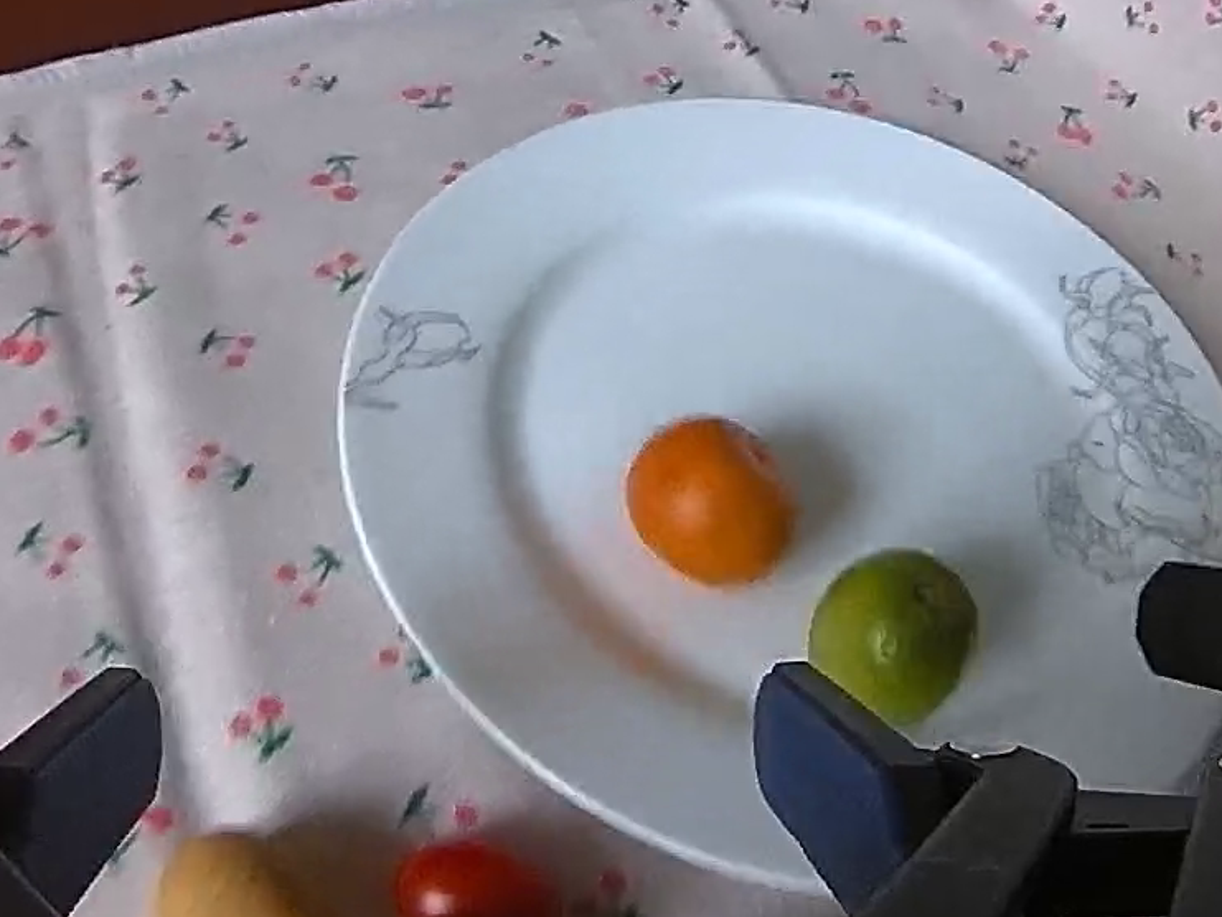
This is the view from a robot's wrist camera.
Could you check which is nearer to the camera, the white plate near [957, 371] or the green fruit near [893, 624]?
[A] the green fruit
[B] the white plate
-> [A] the green fruit
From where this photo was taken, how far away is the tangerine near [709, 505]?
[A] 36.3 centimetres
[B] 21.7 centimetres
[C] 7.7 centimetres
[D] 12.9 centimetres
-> [B] 21.7 centimetres
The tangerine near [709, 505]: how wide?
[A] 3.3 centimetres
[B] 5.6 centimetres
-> [A] 3.3 centimetres
